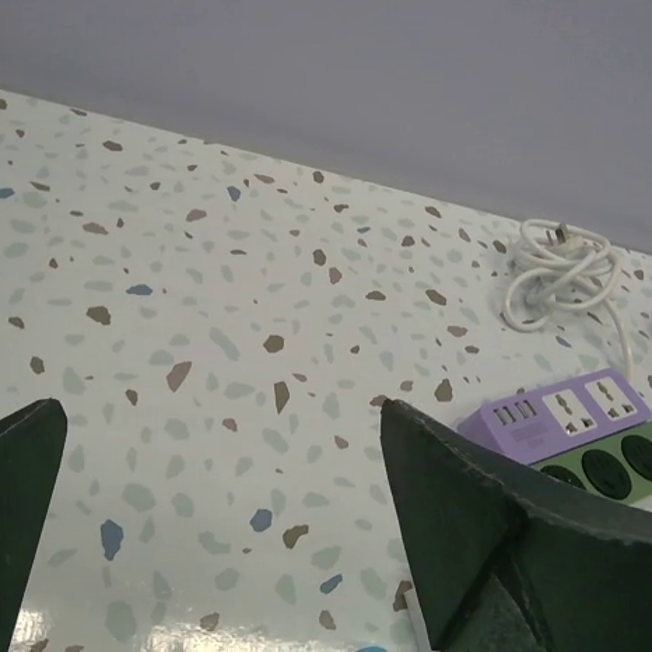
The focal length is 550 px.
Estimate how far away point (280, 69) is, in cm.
53.0
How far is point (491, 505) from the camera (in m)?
0.082
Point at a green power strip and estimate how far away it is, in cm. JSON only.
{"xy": [638, 462], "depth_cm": 39.1}
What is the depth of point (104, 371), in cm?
36.7
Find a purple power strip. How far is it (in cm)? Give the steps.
Location: (529, 427)
Edge pixels: (545, 387), (563, 451)
Size in pixels = √((563 − 545)² + (451 − 387)²) = 66 px
Physical size ≈ 5.0 cm
Distance from the camera = focal length × physical size / size in pixels = 550 × 5.0 / 66 = 41.7 cm
